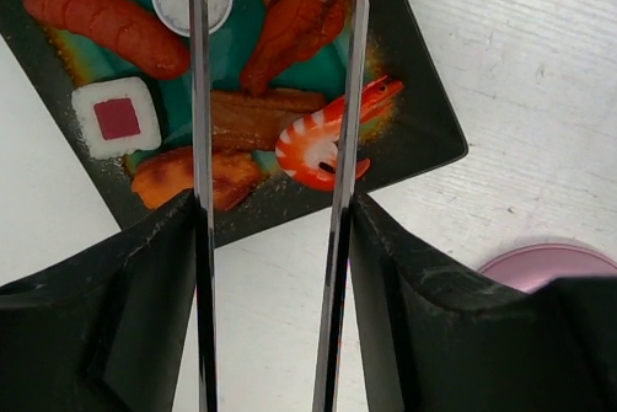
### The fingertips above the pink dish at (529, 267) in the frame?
Yes.

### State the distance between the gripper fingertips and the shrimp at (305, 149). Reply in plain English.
102 mm away.

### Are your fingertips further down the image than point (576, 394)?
No.

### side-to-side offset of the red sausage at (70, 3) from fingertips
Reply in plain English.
It comes to 106 mm to the left.

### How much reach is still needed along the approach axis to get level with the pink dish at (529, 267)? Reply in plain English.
Looks like 40 mm.

